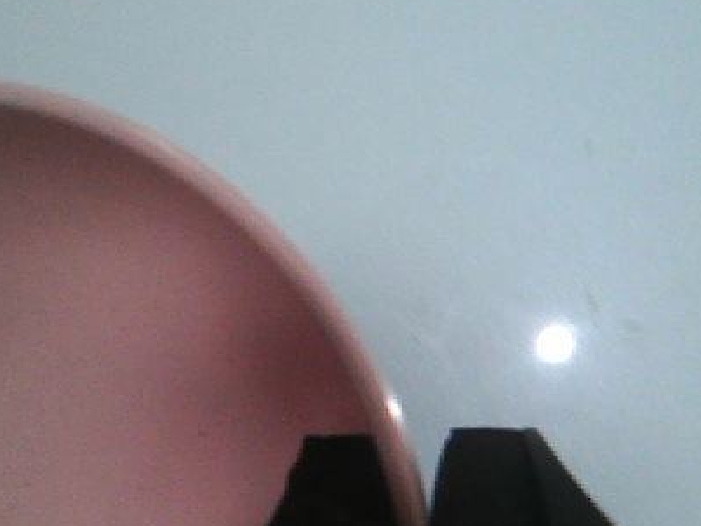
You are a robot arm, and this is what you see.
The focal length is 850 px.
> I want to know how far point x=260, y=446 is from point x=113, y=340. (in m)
0.032m.
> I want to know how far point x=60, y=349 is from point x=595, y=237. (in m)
0.282m.
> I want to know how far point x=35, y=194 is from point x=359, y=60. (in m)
0.374m.
